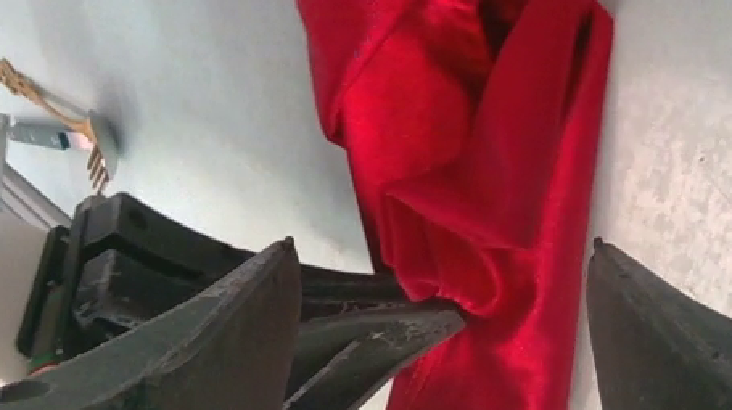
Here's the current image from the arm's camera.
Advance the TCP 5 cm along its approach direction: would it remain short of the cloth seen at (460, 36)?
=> Yes
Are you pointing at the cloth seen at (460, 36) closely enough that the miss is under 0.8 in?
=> Yes
